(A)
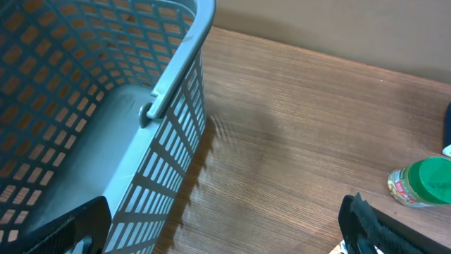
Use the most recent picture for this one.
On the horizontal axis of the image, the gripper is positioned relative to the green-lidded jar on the left.
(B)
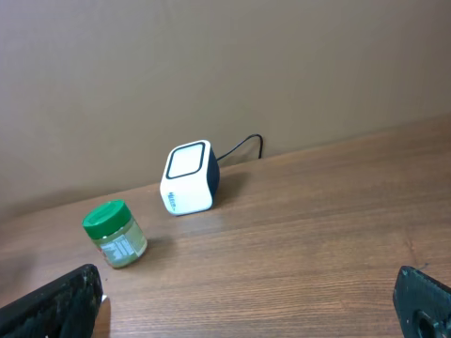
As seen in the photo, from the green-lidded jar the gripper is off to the right.
